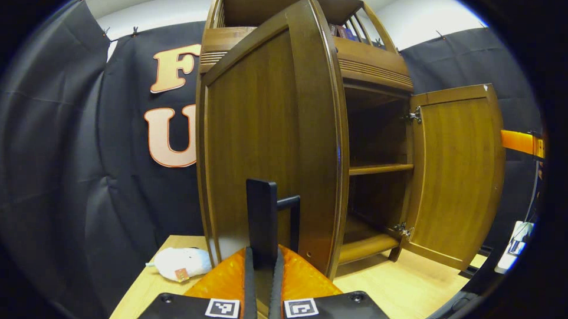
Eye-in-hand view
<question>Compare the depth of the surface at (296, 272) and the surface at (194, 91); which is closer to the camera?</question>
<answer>the surface at (296, 272)</answer>
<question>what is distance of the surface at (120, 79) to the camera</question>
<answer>0.645m</answer>
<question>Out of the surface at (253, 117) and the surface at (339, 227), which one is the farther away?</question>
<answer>the surface at (253, 117)</answer>
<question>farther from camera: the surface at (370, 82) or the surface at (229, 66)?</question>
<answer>the surface at (370, 82)</answer>
